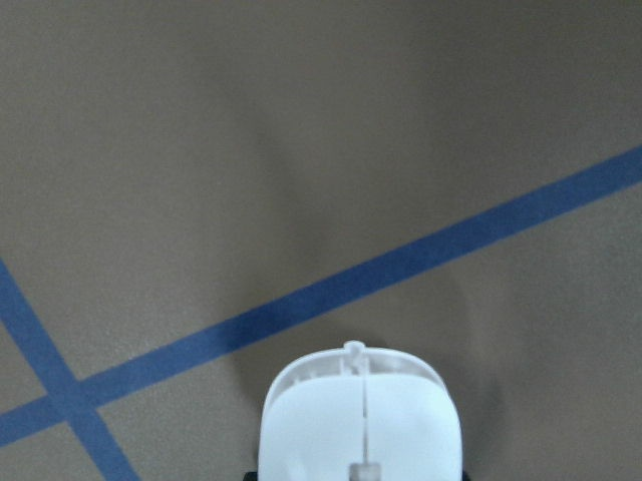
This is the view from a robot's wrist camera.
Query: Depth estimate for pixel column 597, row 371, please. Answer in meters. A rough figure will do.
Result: 0.15
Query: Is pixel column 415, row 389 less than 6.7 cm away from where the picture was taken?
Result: No.
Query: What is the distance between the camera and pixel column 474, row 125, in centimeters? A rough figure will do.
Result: 13
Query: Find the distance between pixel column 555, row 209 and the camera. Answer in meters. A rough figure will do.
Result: 0.14
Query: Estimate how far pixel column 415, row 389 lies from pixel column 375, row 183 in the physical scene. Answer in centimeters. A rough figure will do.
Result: 6
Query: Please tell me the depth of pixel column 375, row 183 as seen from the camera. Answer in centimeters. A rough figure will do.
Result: 13
